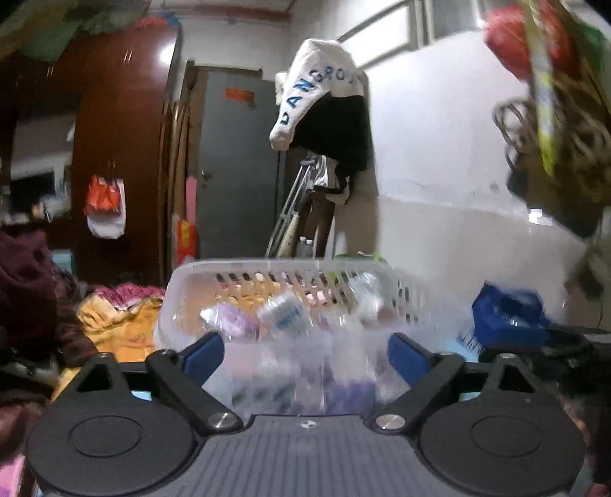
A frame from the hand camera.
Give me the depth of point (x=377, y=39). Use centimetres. About 106.9 cm
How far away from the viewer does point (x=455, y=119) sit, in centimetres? About 78.5 cm
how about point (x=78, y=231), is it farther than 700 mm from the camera Yes
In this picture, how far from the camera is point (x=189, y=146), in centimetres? About 229.1 cm
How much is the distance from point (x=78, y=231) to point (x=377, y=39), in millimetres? About 2436 mm
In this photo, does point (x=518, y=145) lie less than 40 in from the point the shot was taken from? Yes
